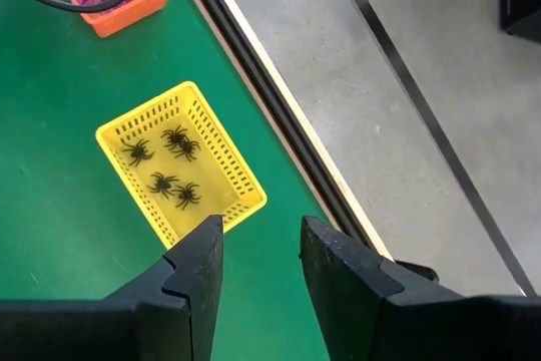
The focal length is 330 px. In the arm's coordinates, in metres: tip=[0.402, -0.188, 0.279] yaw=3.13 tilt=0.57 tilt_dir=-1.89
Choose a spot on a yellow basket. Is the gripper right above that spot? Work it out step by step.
Yellow basket: at (230, 192)
Where the gripper would land: (200, 238)
Gap right in the image ≈ 0.033 m
Gap up in the image ≈ 0.054 m
Image right, in the arm's axes = (cos(yaw), sin(yaw)) = (cos(3.13), sin(3.13)) = (-1.000, 0.012)
Image up, in the arm's axes = (-sin(yaw), cos(yaw)) = (-0.012, -1.000)
Move = gap right · image right + gap up · image up = 0.033 · (-1.000, 0.012) + 0.054 · (-0.012, -1.000) = (-0.034, -0.054) m
Target = tip + move = (0.402, -0.188) + (-0.034, -0.054) = (0.368, -0.242) m
Distance to move = √((-0.034)² + (-0.054)²) = 0.064 m
Lined up (within 0.02 m)? 0.064 ≥ 0.02, so no
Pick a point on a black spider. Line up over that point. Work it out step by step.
Black spider: at (136, 150)
Where the gripper would land: (200, 238)
Gap right in the image ≈ -0.076 m
Gap up in the image ≈ 0.096 m
Image right, in the arm's axes = (cos(yaw), sin(yaw)) = (cos(3.13), sin(3.13)) = (-1.000, 0.012)
Image up, in the arm's axes = (-sin(yaw), cos(yaw)) = (-0.012, -1.000)
Move = gap right · image right + gap up · image up = -0.076 · (-1.000, 0.012) + 0.096 · (-0.012, -1.000) = (0.075, -0.097) m
Target = tip + move = (0.402, -0.188) + (0.075, -0.097) = (0.477, -0.285) m
Distance to move = √(0.075² + (-0.097)²) = 0.123 m
Already lined up (within 0.02 m)? 0.123 ≥ 0.02, so no
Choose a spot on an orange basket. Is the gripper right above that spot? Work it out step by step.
Orange basket: at (110, 20)
Where the gripper would land: (200, 238)
Gap right in the image ≈ -0.107 m
Gap up in the image ≈ 0.224 m
Image right, in the arm's axes = (cos(yaw), sin(yaw)) = (cos(3.13), sin(3.13)) = (-1.000, 0.012)
Image up, in the arm's axes = (-sin(yaw), cos(yaw)) = (-0.012, -1.000)
Move = gap right · image right + gap up · image up = -0.107 · (-1.000, 0.012) + 0.224 · (-0.012, -1.000) = (0.104, -0.225) m
Target = tip + move = (0.402, -0.188) + (0.104, -0.225) = (0.506, -0.413) m
Distance to move = √(0.104² + (-0.225)²) = 0.248 m
Lined up (within 0.02 m)? 0.248 ≥ 0.02, so no
